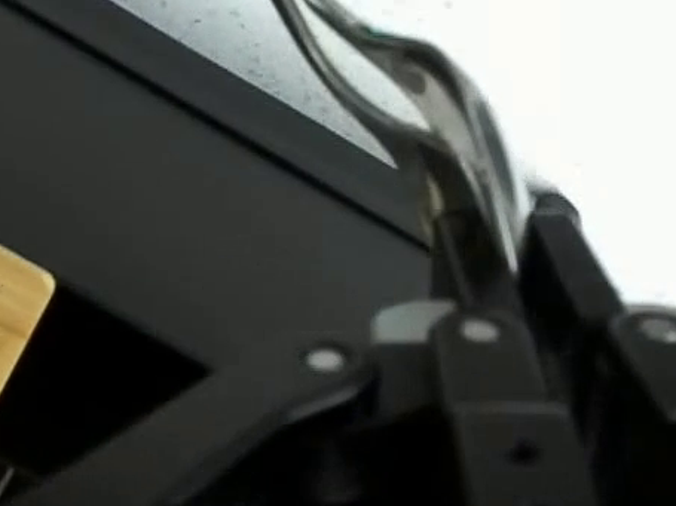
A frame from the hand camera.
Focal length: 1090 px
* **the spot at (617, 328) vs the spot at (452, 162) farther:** The spot at (452, 162)
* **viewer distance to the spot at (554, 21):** 15.3 inches
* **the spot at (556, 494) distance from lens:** 3.8 inches
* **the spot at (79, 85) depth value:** 12.2 inches
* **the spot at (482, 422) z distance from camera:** 4.1 inches
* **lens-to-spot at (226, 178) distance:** 12.3 inches
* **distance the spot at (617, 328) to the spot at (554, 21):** 10.8 inches
